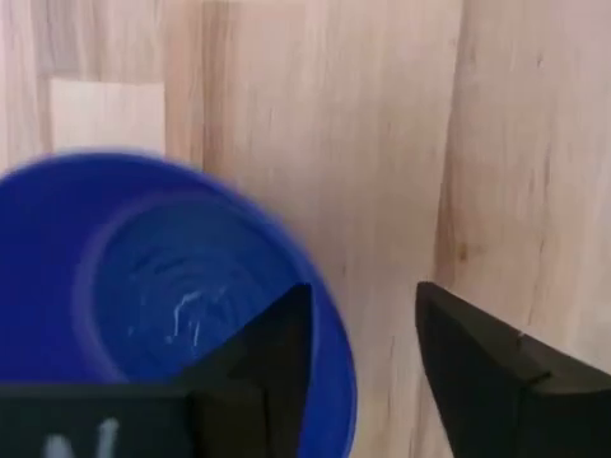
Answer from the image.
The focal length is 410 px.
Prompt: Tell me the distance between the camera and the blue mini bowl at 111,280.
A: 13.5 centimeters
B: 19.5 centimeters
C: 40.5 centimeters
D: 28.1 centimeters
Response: A

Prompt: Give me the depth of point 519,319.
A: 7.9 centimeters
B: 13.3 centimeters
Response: B

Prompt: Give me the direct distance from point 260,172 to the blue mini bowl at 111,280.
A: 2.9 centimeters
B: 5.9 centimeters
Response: B

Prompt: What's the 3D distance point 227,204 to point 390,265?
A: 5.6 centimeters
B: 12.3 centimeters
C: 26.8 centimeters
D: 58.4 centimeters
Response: A

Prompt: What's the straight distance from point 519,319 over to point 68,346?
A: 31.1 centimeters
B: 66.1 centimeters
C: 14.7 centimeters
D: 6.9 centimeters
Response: C

